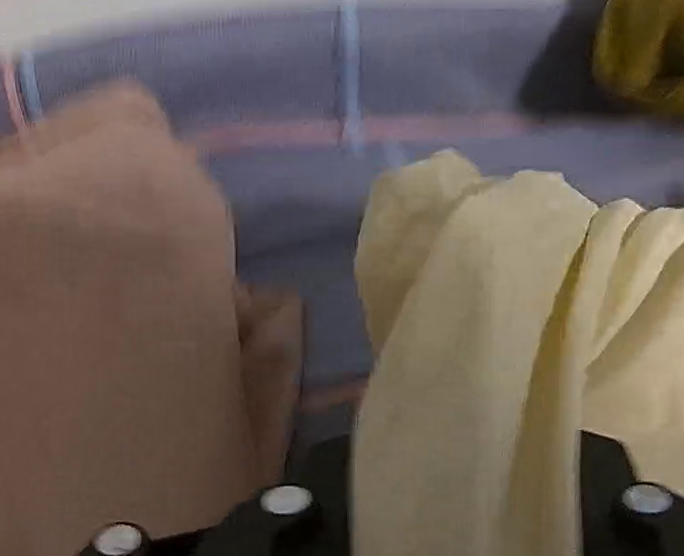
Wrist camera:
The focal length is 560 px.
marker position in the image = no marker visible
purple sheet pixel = (296,101)
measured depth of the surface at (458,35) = 261 millimeters
